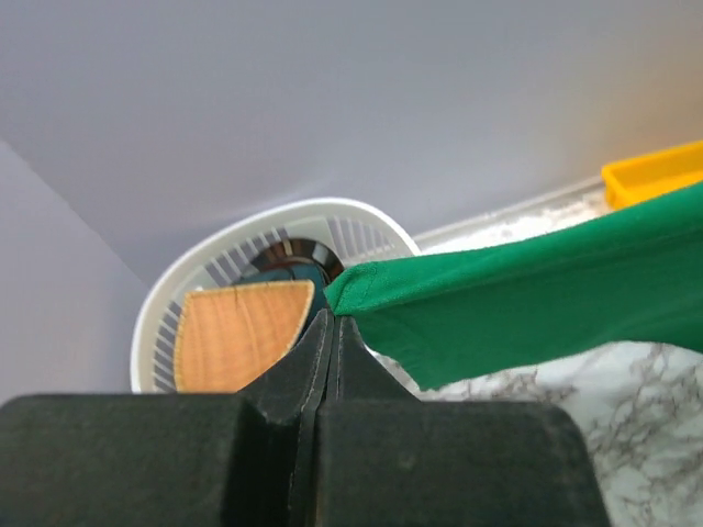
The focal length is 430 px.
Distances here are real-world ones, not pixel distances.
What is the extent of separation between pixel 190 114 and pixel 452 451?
609 mm

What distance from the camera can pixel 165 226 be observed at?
67.1 cm

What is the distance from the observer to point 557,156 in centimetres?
75.5

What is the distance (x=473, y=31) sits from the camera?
564mm

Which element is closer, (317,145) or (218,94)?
(218,94)

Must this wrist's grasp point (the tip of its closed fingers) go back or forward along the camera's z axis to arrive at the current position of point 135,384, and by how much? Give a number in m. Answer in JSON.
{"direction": "forward", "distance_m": 0.381}

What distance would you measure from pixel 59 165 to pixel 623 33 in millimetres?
803

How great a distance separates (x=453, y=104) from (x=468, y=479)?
0.676 metres

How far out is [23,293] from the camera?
46.9cm

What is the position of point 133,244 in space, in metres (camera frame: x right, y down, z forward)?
(-0.350, -0.039, 0.677)

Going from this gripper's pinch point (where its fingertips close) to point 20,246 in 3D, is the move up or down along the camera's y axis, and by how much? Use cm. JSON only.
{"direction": "up", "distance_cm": 4.4}

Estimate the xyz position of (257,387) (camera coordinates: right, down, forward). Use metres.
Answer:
(-0.019, 0.023, 0.084)

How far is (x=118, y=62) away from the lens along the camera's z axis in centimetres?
48.8

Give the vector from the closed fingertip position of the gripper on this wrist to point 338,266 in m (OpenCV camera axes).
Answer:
(-0.018, -0.023, 0.526)

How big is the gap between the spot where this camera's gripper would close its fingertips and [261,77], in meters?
0.488

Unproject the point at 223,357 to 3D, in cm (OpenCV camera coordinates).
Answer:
(-18.3, 12.4, 60.0)

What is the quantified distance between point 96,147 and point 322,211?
32.4cm

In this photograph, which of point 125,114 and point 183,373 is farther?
point 183,373

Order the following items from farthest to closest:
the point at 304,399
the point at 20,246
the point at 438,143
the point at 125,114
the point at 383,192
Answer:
the point at 383,192 → the point at 438,143 → the point at 125,114 → the point at 20,246 → the point at 304,399

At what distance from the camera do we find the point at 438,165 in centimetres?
71.4

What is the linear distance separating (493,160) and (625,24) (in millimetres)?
254

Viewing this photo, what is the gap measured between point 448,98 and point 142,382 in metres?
0.573

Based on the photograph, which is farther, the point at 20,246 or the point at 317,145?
the point at 317,145

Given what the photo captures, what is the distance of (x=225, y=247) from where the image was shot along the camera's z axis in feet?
2.301

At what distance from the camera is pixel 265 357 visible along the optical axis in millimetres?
579

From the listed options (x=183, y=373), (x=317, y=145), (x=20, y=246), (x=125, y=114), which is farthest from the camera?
(x=317, y=145)

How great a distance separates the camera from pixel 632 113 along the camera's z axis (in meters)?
0.725
